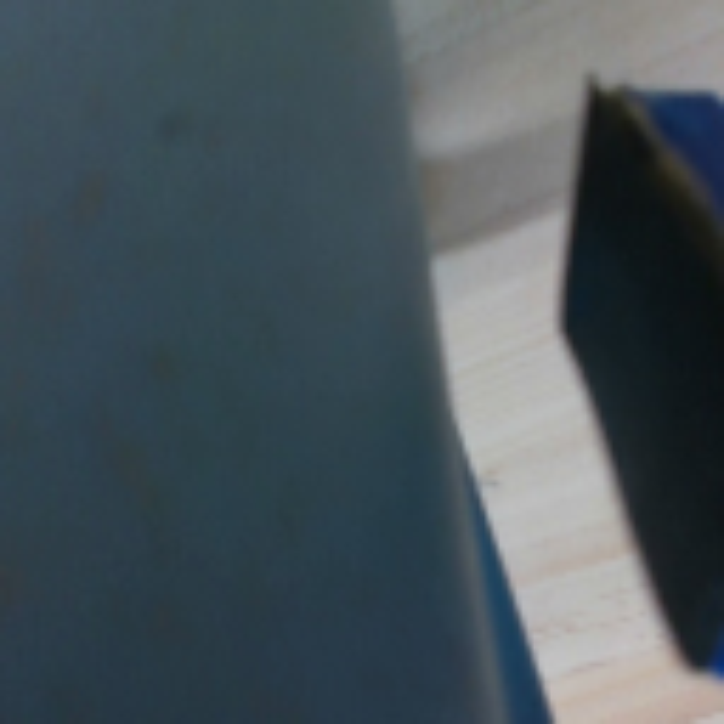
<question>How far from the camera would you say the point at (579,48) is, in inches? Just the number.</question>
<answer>4.3</answer>
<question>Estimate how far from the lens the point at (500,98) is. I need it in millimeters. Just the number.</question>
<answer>113</answer>
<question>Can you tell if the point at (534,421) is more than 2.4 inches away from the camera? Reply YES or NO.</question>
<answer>YES</answer>
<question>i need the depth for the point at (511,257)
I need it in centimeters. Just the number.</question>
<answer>12.8</answer>
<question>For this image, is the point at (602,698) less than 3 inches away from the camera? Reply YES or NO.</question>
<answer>NO</answer>
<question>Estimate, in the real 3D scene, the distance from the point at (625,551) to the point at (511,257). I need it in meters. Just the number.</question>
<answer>0.077</answer>
